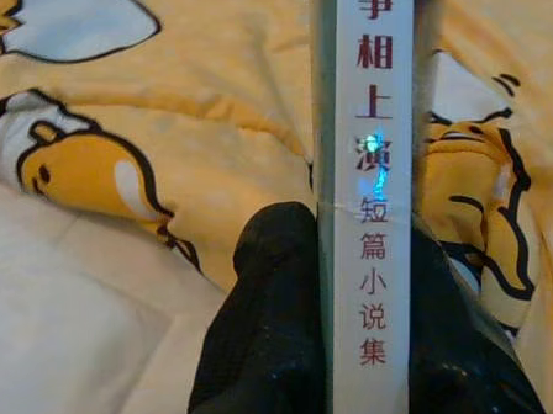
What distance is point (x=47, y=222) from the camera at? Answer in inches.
13.2 inches
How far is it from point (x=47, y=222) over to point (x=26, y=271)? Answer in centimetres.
3.6 centimetres
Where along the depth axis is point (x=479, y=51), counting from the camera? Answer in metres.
0.400 metres
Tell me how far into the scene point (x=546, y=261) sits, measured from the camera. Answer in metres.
0.276 metres
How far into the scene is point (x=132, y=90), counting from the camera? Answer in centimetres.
33.9 centimetres
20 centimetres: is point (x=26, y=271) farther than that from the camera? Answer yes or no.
Yes
